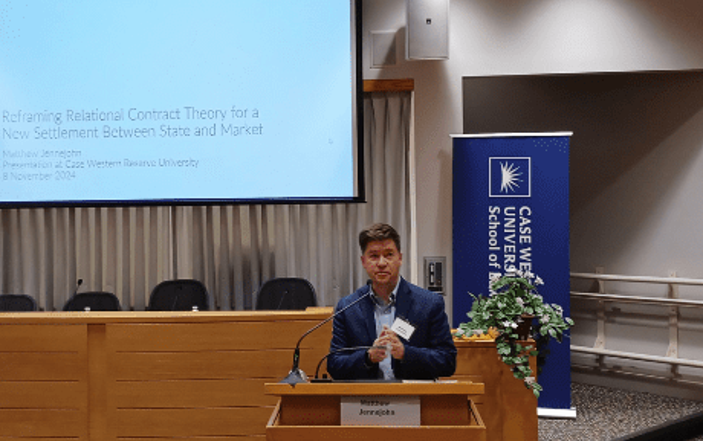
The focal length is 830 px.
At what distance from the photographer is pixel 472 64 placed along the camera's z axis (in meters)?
6.12

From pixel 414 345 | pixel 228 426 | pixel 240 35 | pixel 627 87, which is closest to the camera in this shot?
pixel 414 345

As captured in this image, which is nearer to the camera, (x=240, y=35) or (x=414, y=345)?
(x=414, y=345)

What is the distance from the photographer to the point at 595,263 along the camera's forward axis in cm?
708

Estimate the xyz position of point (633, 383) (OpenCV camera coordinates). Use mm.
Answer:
(2198, 1283, 6612)

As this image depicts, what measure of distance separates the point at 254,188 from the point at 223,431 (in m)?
2.18

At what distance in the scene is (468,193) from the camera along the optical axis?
5809mm

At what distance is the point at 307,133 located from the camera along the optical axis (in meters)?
5.69

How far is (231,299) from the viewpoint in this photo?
608 cm

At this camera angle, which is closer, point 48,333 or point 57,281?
point 48,333

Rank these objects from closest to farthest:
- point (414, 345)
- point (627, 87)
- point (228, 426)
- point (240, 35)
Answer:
point (414, 345) → point (228, 426) → point (240, 35) → point (627, 87)

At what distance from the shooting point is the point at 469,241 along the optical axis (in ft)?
19.1

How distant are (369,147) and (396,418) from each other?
398cm

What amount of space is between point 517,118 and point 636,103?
1.08m

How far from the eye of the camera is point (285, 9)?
5.64 meters

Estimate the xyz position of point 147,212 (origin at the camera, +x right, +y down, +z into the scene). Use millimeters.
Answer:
(-1502, -55, 6069)

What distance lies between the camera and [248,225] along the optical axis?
239 inches

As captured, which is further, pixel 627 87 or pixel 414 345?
pixel 627 87

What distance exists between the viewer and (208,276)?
607cm

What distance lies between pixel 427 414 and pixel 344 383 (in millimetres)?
251

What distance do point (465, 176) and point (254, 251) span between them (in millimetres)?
1605

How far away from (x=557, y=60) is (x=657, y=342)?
7.45ft

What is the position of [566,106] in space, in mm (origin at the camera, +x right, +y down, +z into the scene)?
(1840, -980, 7376)
